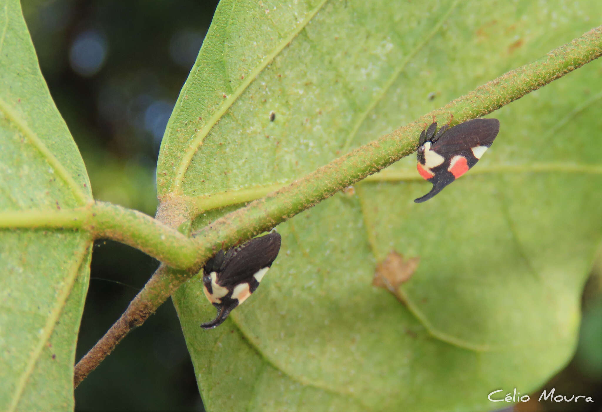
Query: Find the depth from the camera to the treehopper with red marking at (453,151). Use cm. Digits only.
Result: 6.1
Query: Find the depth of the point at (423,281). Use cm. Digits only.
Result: 7.6
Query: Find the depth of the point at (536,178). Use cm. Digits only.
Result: 7.7
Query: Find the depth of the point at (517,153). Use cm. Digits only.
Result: 7.6
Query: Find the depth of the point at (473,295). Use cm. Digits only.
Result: 7.8
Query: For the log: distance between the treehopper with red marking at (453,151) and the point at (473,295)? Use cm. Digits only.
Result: 2.3
